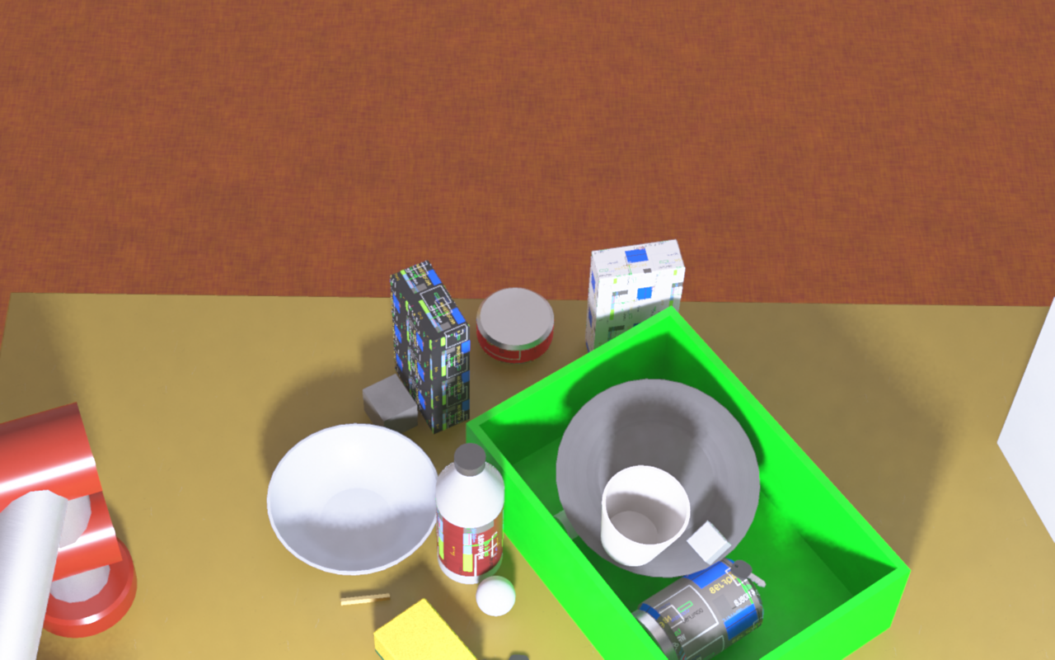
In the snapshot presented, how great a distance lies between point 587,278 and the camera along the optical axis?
10.827ft

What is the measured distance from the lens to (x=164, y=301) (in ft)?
7.493

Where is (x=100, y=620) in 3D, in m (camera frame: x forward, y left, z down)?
(2.026, 0.422, 0.287)

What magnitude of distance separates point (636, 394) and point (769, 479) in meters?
0.172

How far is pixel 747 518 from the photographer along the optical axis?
2.045 metres

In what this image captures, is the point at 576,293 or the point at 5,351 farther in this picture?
the point at 576,293

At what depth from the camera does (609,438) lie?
2.067 m

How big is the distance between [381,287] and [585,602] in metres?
1.347

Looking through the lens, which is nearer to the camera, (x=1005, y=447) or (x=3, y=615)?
(x=3, y=615)

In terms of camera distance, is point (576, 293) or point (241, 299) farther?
point (576, 293)

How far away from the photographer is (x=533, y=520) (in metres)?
2.024

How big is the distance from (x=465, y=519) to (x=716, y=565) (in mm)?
254

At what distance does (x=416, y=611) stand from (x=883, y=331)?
2.076 feet

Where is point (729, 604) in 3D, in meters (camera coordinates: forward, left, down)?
(1.993, -0.197, 0.267)

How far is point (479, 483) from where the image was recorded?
6.447 feet

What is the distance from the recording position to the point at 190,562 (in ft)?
6.876

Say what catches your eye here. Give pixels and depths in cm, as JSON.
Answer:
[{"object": "jar", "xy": [701, 613], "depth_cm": 198.3}, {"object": "bottle", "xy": [470, 516], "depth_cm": 197.9}]

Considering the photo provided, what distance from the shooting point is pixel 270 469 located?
7.091 feet
